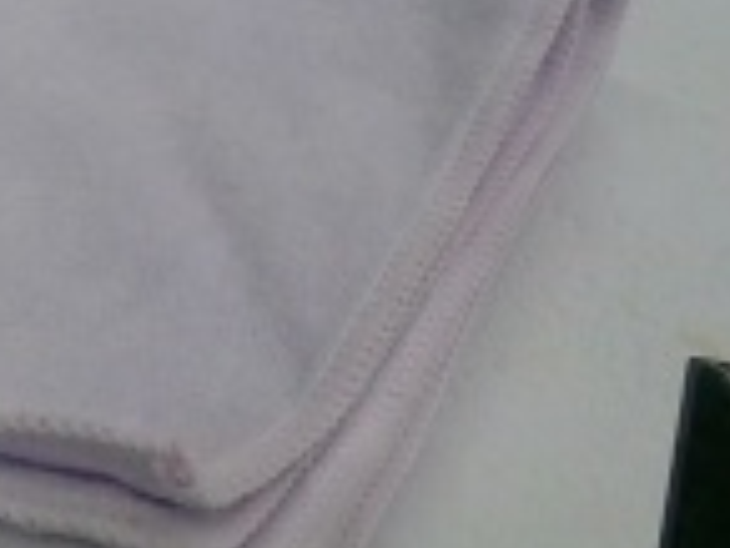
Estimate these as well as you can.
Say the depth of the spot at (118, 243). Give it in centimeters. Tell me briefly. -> About 17.6 centimetres from the camera.
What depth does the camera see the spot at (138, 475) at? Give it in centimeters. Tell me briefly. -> Maybe 13.3 centimetres.
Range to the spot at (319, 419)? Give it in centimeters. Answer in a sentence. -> Its depth is about 15.3 centimetres.
